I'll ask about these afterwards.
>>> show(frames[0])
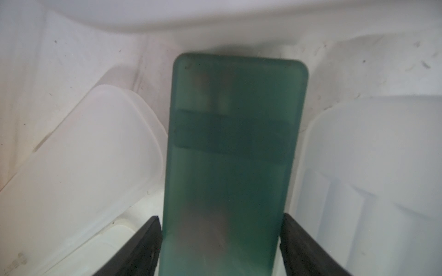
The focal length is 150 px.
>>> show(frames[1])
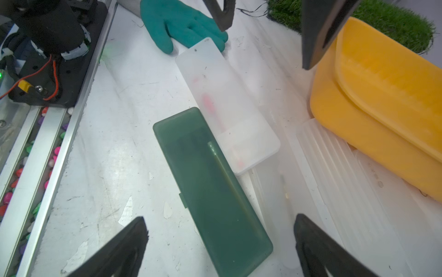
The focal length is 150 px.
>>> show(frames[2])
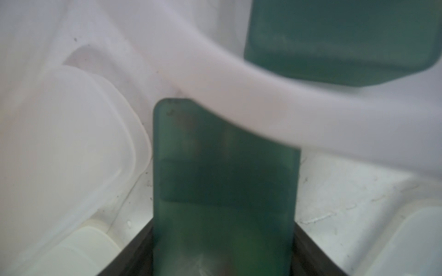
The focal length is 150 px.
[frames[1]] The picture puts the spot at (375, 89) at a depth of 35 centimetres.
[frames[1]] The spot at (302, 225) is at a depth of 9 centimetres.
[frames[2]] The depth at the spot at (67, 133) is 11 centimetres.
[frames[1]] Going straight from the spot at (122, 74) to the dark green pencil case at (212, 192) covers 22 centimetres.
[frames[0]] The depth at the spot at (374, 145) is 9 centimetres.
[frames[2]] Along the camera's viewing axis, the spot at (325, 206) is 9 centimetres out.
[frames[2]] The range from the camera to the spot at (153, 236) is 7 centimetres.
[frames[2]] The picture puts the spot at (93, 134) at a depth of 10 centimetres.
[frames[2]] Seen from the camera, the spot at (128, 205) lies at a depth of 11 centimetres.
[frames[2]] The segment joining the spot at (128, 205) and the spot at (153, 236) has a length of 5 centimetres.
